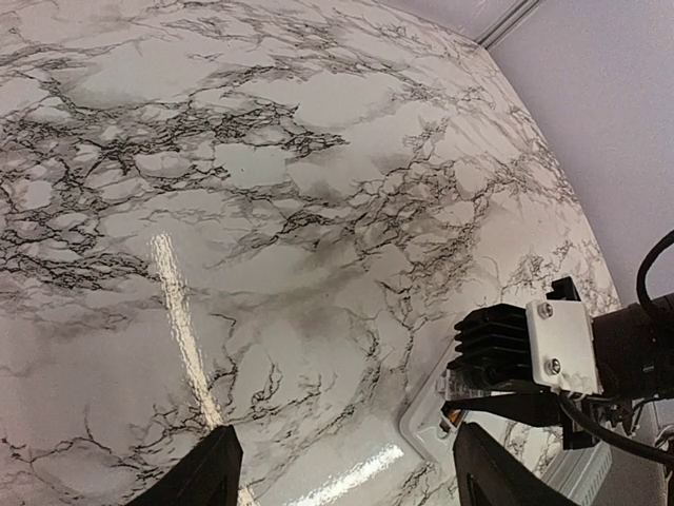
In this picture, how far from the camera is pixel x=500, y=290? Roughly is fine. Reply in plain English. -> Pixel x=500, y=290 is at a depth of 350 mm.
At what distance from the camera does pixel x=143, y=98 appear? Roughly is fine. Reply in plain English. -> Seen from the camera, pixel x=143, y=98 lies at a depth of 225 mm.
the camera and pixel x=161, y=473 more than 220 mm apart? Return a boolean. -> False
the depth at pixel x=71, y=116? Roughly is fine. Reply in plain English. -> The camera sees pixel x=71, y=116 at a depth of 189 mm.
